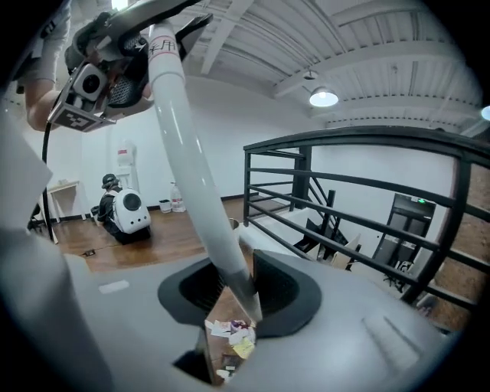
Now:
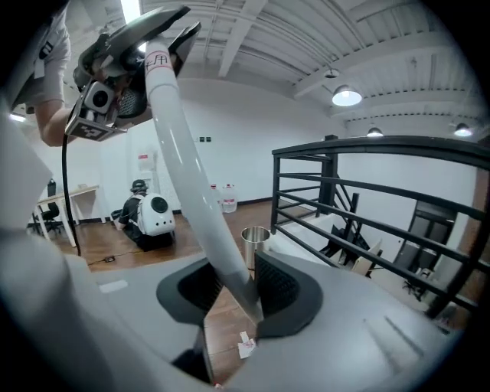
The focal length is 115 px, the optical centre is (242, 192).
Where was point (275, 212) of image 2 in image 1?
[246, 205]
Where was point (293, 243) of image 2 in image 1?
[267, 236]
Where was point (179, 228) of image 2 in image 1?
[156, 223]
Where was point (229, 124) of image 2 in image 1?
[208, 121]
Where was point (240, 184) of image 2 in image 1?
[219, 180]
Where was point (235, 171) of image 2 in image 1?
[213, 167]
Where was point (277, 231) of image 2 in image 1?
[250, 224]
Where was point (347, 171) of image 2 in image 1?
[325, 169]
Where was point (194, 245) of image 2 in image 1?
[170, 238]
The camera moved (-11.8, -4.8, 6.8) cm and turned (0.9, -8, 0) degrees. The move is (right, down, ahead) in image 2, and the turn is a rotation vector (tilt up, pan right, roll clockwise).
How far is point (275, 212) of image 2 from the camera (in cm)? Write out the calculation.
Same point in image 1: (246, 205)
Lens distortion: small
Without the rotation = (246, 205) rotated by (-0.9, 8, 0) degrees = (262, 207)
Shift in x = 262 - 275 = -13 px
Pixels from centre = 262 - 242 = 20 px
Depth = (focal length * move right - pixels from centre * move ahead) / shift = (115 * (-11.8) - 20 * 6.8) / (-13) = (-1357 - 136) / (-13) = -1493 / (-13) = 114.8 cm
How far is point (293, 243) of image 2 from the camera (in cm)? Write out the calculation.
Same point in image 1: (267, 236)
Lens distortion: too large to triangulate
Estimated depth ≈ 103.6 cm
